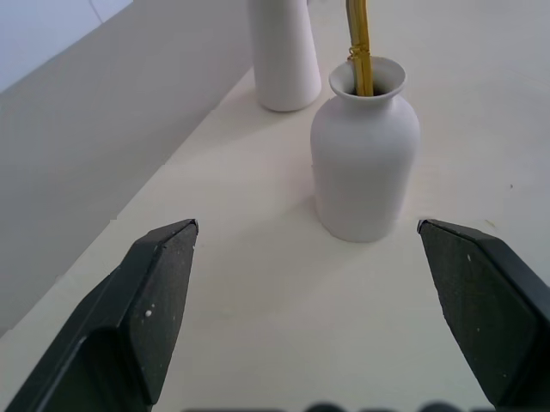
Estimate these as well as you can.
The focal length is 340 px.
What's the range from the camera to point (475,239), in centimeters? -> 7.6 centimeters
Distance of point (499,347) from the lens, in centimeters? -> 6.7 centimeters
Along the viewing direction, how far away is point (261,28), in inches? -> 13.2 inches
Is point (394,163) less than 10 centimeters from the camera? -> no
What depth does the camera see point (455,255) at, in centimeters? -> 8.3 centimeters
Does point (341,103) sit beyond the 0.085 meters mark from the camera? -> yes
